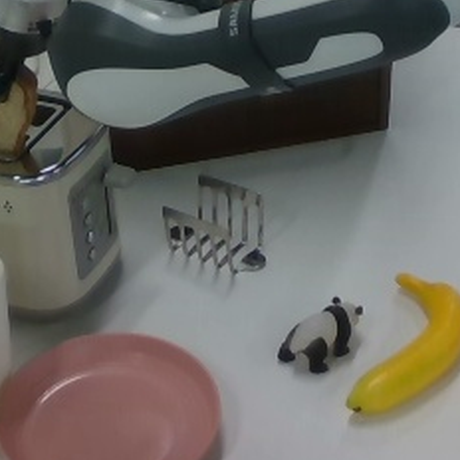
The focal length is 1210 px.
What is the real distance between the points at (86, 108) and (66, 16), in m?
0.060
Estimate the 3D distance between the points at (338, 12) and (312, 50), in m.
0.032
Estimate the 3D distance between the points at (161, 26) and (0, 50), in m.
0.233
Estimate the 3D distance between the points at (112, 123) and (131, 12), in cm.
7.9
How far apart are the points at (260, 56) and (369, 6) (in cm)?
7.4
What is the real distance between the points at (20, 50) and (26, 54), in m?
0.010
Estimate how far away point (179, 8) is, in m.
0.759
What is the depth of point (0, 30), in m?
0.917
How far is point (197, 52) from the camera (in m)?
0.719
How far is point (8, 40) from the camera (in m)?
0.923
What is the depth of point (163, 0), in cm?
75.5
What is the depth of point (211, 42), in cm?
71.3
